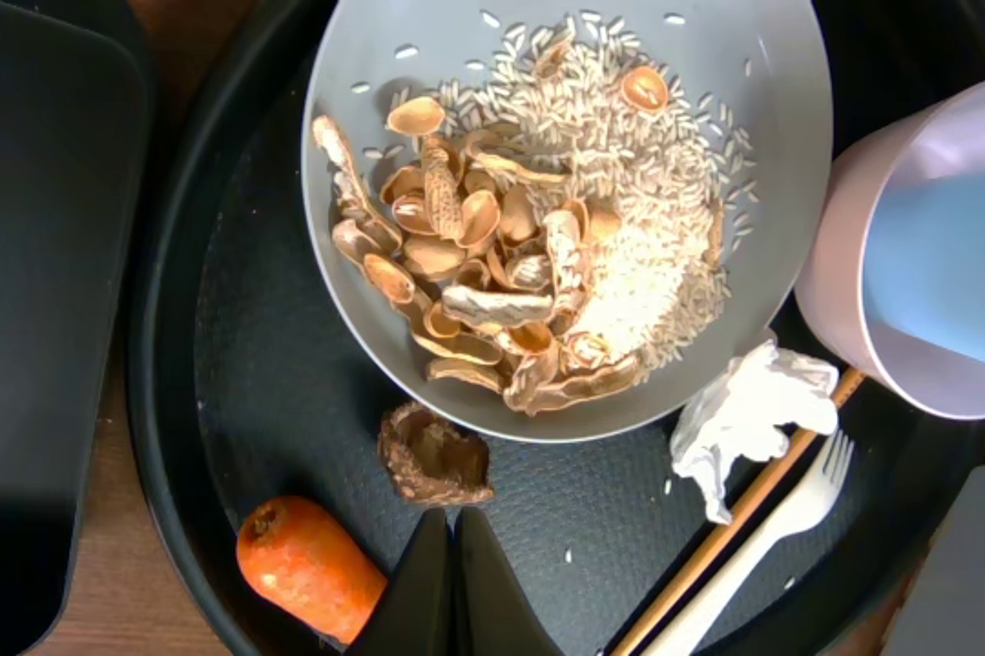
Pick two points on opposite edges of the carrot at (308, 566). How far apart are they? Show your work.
Physical span: about 3.1 cm
Endpoints: (282, 607), (337, 522)
Span in pixels = sqrt((337 - 282)^2 + (607 - 522)^2) = 101 px
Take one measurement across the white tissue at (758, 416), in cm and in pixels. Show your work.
Physical span: about 6.9 cm
Endpoints: (687, 478), (824, 361)
Span in pixels = sqrt((824 - 687)^2 + (478 - 361)^2) = 180 px
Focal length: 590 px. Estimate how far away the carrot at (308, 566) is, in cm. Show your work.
Depth = focal length * physical span / span in pixels = 590 * 3.1 / 101 = 18.1 cm
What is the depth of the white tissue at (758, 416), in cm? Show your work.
Depth = focal length * physical span / span in pixels = 590 * 6.9 / 180 = 22.6 cm
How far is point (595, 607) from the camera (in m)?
0.27
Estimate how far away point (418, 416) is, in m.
0.21
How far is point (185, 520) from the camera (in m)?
0.19
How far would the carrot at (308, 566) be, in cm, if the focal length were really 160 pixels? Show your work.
Depth = focal length * physical span / span in pixels = 160 * 3.1 / 101 = 4.9 cm
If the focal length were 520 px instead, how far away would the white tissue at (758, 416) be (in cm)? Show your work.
Depth = focal length * physical span / span in pixels = 520 * 6.9 / 180 = 19.9 cm
